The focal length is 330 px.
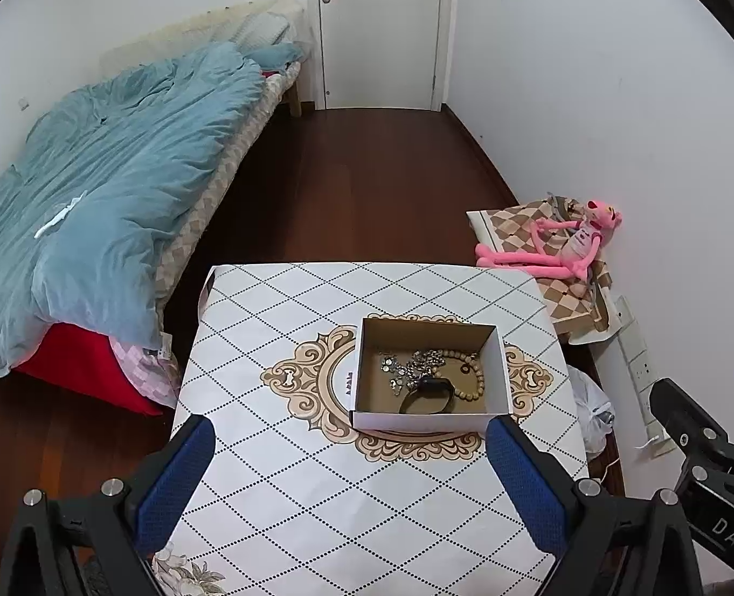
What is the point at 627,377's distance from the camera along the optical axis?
67.8 centimetres

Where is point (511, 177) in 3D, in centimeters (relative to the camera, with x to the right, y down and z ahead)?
(67.8, -57.3, 137.8)

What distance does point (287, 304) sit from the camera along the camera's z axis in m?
0.50

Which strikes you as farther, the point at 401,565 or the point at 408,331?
the point at 408,331

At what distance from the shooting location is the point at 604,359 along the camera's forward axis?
0.79 metres

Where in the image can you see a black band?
[427,400]

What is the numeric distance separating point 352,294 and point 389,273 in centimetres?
7.5

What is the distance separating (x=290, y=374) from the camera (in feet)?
1.40

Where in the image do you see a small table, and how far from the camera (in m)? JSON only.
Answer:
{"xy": [292, 494], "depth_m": 0.329}

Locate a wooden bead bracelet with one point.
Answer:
[476, 381]

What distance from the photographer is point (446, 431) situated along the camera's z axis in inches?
14.83

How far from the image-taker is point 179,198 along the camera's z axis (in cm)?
57.7

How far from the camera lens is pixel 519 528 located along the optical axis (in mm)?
300

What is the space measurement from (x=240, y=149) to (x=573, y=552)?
1095 mm

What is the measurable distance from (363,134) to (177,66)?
1.22 metres

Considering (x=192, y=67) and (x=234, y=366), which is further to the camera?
(x=192, y=67)

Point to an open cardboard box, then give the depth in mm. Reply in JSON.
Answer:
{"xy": [500, 370], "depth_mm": 369}

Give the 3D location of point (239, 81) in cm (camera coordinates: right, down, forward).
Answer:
(-46.4, -83.5, 99.2)

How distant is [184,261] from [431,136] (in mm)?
1797

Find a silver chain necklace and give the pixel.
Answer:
(414, 367)

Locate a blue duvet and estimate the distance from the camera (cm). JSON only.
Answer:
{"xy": [93, 181], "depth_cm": 59.9}

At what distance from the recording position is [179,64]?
1.29 meters

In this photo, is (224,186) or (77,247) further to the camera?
(224,186)
